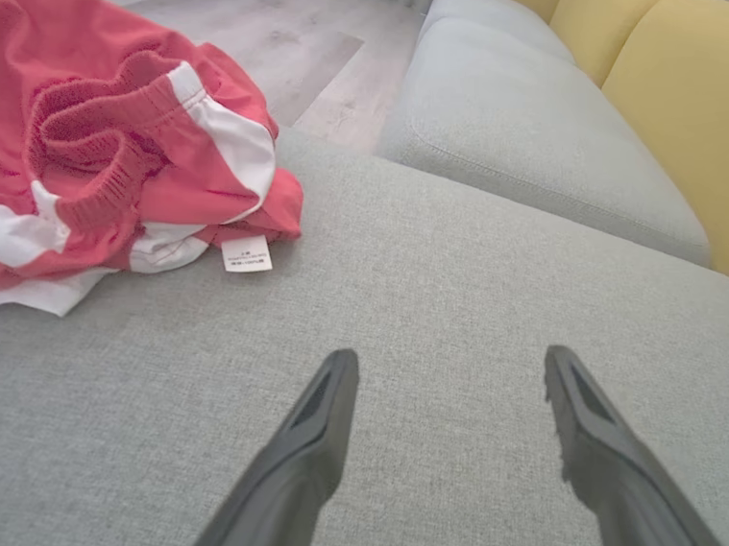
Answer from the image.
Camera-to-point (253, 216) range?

~11.8 inches

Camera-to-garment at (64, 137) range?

~10.8 inches

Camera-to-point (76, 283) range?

~10.4 inches

